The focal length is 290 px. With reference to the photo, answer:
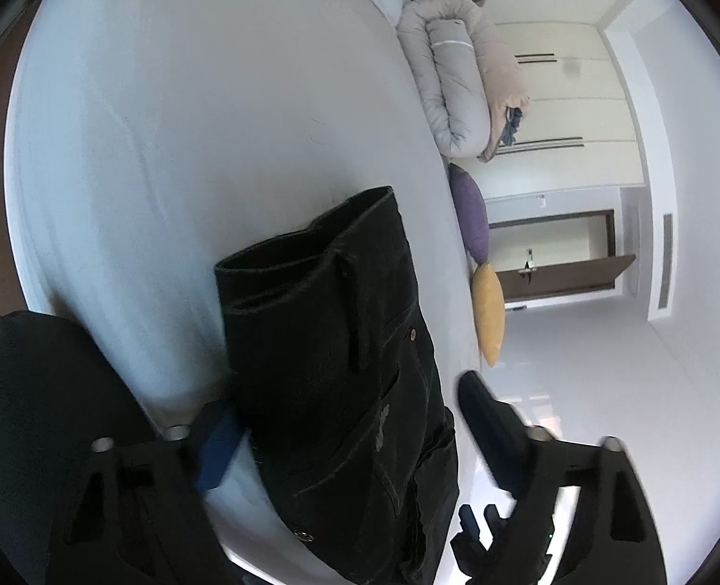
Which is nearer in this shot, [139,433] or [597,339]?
[139,433]

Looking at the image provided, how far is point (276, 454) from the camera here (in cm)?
10.6

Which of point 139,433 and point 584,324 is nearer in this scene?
point 139,433

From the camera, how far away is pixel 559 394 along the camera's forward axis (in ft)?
6.167

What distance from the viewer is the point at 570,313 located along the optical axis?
8.589ft

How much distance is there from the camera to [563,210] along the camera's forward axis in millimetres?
2434

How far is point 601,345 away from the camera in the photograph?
208.1cm

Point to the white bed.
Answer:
(177, 156)

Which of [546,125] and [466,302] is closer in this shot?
[466,302]

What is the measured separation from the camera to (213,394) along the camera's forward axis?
103 mm

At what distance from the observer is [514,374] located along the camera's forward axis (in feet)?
7.393

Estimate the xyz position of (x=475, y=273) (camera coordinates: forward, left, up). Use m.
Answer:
(1.074, -0.448, 0.075)

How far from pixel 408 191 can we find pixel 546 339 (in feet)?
9.150

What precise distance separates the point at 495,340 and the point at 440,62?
100.1 centimetres

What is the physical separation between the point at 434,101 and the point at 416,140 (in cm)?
33.6

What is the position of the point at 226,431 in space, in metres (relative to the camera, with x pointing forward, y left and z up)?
(0.082, 0.045, -0.046)

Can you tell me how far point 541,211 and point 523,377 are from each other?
5.693 ft

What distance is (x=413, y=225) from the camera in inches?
16.12
